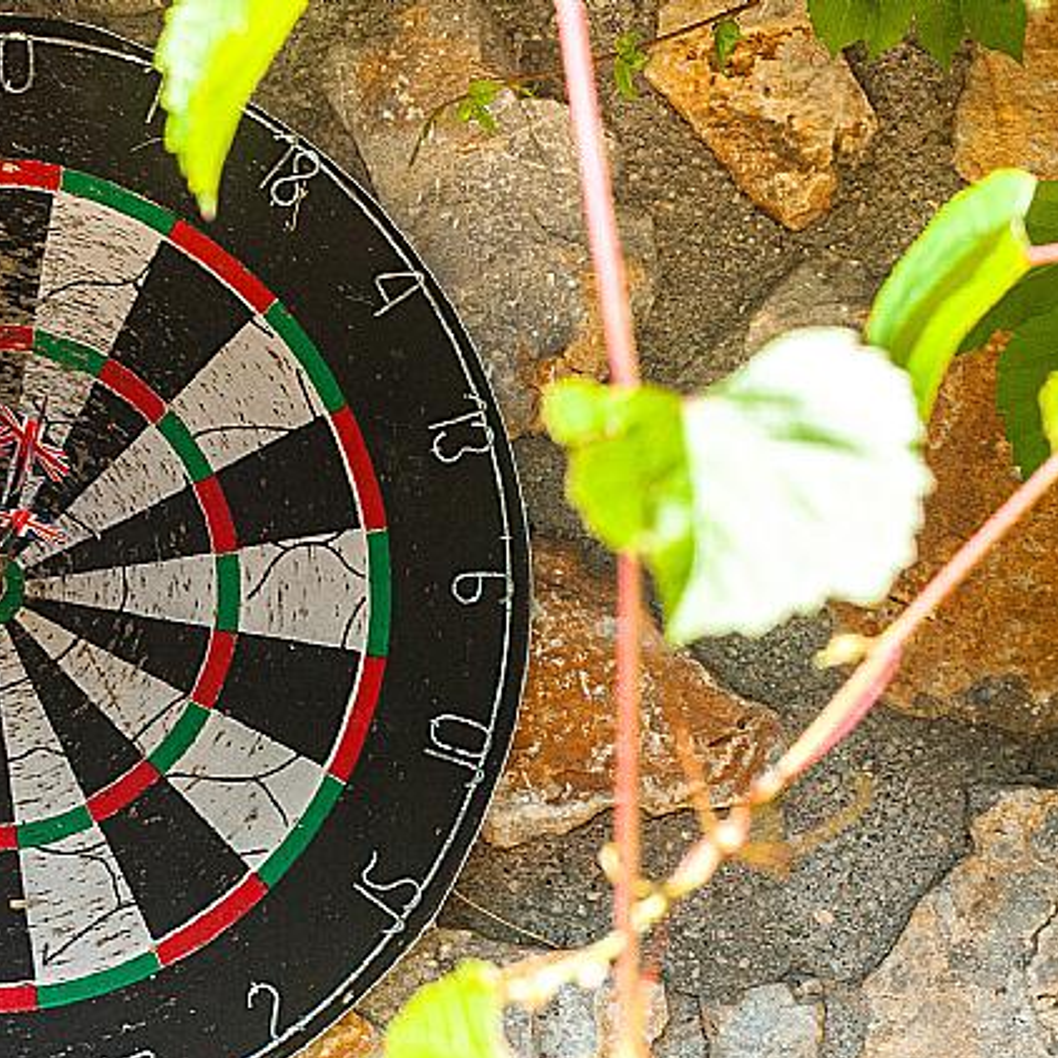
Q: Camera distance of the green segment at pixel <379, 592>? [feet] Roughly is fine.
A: 4 ft
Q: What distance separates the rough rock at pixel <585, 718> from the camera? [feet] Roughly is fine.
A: 4 ft
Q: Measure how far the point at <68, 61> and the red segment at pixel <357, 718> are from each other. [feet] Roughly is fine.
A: 1 ft
